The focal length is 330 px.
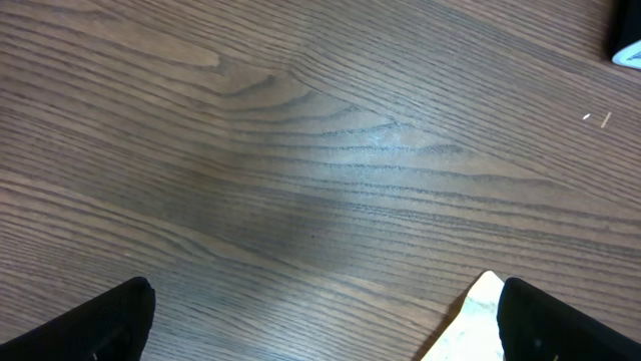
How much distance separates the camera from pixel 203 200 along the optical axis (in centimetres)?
23.5

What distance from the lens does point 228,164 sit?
0.23m

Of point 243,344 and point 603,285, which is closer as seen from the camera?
point 243,344

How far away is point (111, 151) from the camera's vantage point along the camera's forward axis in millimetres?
227

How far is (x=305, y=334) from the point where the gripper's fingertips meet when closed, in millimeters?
175

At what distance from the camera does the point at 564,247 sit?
10.29 inches

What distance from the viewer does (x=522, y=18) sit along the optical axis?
9.66 inches

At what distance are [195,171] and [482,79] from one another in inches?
8.83

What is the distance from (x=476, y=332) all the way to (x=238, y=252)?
0.20m

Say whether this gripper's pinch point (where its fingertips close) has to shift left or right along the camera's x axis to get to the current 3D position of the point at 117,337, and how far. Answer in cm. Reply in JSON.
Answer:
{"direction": "left", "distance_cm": 4.9}

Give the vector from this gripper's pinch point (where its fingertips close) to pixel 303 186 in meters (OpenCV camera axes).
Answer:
(-0.013, -0.030, 0.145)

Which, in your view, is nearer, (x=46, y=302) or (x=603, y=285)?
(x=46, y=302)

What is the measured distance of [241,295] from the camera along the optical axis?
0.794 ft

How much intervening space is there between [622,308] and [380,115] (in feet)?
0.85

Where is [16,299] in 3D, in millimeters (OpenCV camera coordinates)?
(-217, 83, 228)

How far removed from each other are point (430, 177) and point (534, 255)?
10.9 cm

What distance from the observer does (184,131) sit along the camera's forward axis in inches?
9.09

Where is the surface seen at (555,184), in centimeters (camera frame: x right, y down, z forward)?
(18.6, 0.2, 25.7)

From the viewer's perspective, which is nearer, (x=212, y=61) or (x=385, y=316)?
(x=212, y=61)

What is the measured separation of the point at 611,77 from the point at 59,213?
0.43 metres

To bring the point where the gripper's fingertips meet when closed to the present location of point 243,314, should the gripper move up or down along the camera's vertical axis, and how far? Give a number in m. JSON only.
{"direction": "down", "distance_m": 0.066}

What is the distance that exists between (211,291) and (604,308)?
319 millimetres

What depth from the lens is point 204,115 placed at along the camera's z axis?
232 millimetres

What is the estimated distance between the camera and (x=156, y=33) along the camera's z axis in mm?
226

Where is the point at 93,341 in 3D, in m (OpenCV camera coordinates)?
(-0.050, 0.035, 0.070)
